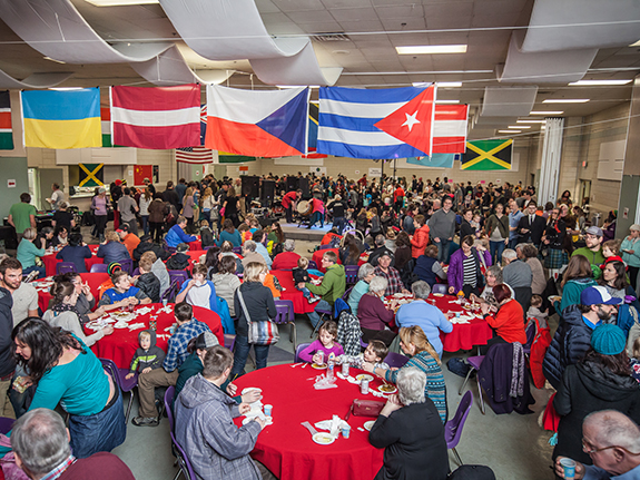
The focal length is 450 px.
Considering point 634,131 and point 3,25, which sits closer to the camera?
point 3,25

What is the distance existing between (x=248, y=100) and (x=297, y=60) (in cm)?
149

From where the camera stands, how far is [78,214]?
47.6 feet

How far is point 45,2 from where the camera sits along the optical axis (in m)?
5.80

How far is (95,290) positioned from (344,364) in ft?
13.1

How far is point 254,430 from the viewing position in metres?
2.86

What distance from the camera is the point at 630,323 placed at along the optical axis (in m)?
4.90

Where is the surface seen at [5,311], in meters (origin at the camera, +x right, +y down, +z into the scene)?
(-2.51, 0.57, 3.49)

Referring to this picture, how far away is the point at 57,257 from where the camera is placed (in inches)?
283

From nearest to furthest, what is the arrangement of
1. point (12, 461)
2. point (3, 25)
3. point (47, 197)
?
1. point (12, 461)
2. point (3, 25)
3. point (47, 197)

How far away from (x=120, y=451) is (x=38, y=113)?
6.11 meters

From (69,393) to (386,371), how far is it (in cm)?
245

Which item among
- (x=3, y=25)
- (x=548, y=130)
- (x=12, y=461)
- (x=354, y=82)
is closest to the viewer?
(x=12, y=461)

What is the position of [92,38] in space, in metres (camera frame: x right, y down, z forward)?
(-3.35, -2.97, 6.50)

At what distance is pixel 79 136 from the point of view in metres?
7.49

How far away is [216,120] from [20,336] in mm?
4820

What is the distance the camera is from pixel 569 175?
19164 millimetres

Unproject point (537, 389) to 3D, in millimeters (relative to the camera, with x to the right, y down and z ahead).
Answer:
(2583, 1778, 5431)

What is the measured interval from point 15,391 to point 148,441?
122cm

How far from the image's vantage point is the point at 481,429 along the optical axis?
14.9 feet

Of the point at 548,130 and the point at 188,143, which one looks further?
the point at 548,130

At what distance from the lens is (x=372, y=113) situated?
6.44m
